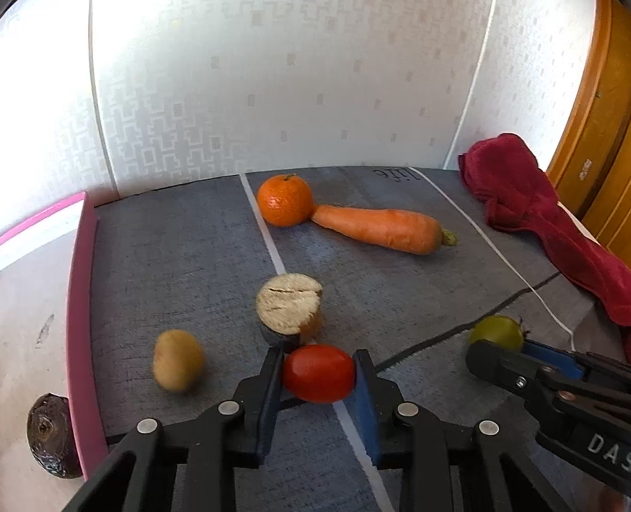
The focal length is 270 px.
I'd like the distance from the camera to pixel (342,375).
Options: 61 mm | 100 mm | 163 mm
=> 100 mm
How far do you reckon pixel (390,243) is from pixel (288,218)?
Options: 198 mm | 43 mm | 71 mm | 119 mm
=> 71 mm
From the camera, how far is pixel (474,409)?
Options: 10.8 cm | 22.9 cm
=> 10.8 cm
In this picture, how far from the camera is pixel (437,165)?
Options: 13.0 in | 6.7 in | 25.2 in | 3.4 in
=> 13.0 in
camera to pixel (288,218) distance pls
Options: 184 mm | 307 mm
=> 184 mm
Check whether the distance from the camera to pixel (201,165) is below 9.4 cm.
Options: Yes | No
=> No
